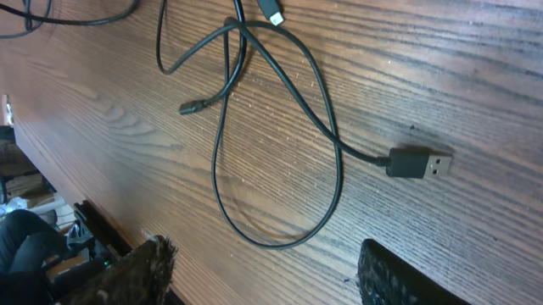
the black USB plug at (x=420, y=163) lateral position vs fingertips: right by 7.8 cm
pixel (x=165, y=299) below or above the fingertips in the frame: below
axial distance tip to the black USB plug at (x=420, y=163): 5.5 cm
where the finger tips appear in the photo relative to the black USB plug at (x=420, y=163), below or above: below
